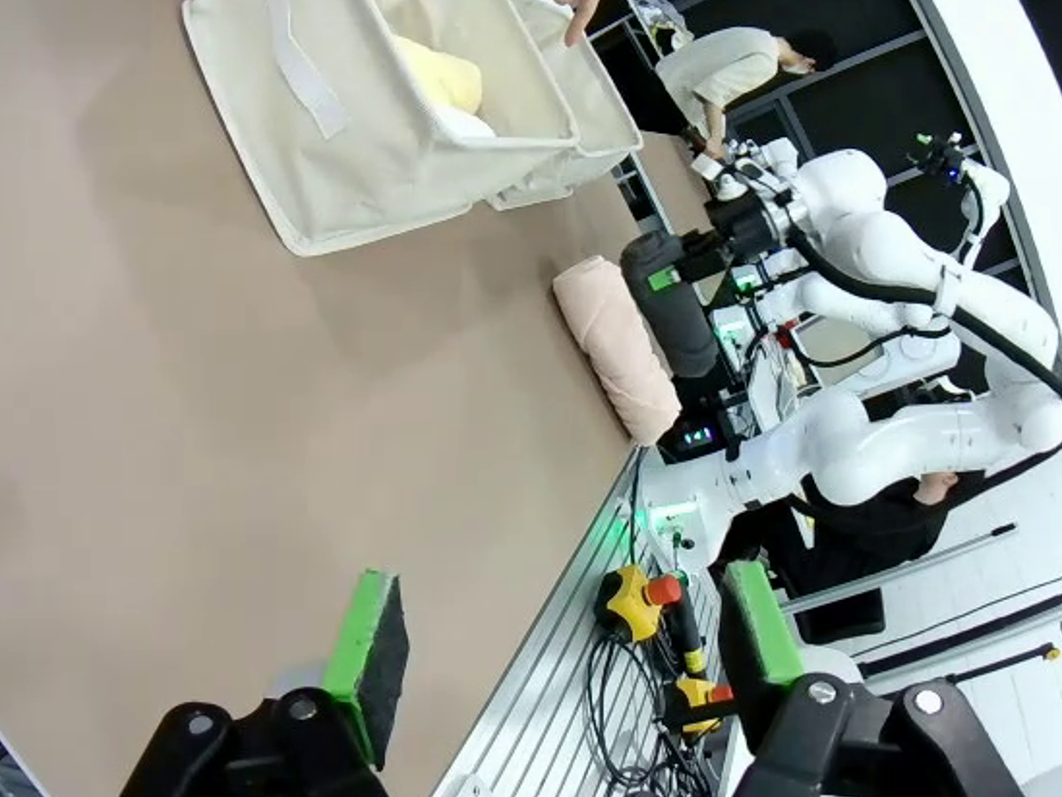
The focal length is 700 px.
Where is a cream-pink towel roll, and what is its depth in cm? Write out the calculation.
Position in the image: (590, 291)
Edges: (577, 265), (660, 432)
Span in pixels = sqrt((660 - 577)^2 + (432 - 265)^2) = 186 px
Actual span: about 20.6 cm
Depth = focal length * actual span / span in pixels = 700 * 20.6 / 186 = 77.5 cm
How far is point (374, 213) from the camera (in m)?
0.429
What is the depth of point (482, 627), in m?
0.460
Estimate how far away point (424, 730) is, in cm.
37.4
